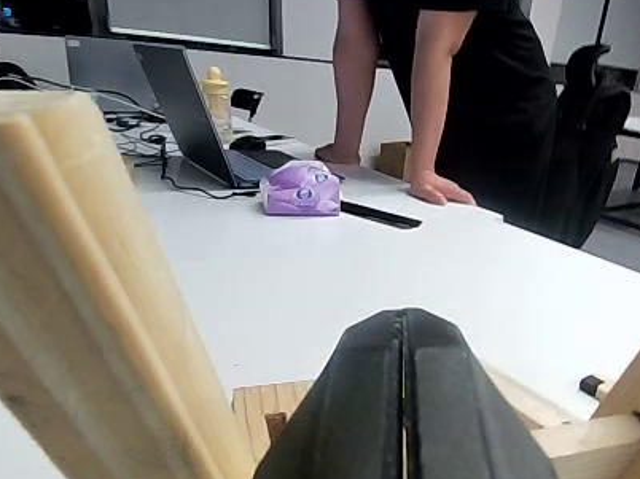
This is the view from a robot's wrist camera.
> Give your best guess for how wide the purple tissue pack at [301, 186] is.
8.6 cm
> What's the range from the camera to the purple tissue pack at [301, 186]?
75.7 cm
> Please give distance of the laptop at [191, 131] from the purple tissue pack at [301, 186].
32.2 cm
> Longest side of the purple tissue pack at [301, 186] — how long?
12.6 cm
